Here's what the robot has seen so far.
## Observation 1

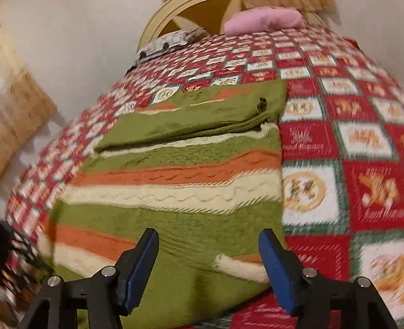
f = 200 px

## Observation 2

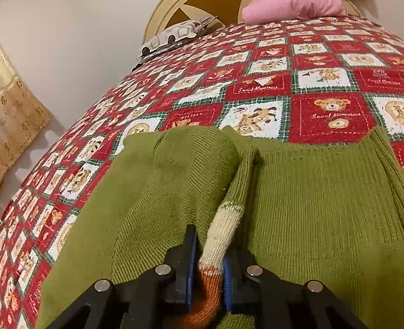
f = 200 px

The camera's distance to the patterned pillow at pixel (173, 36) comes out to one hundred thirteen centimetres.
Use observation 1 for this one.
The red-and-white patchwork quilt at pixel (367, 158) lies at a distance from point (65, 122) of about two hundred twenty-three centimetres.
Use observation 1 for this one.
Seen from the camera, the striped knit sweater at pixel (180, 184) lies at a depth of twenty-five centimetres.
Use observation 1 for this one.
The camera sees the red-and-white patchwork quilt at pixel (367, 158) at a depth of eighteen centimetres.
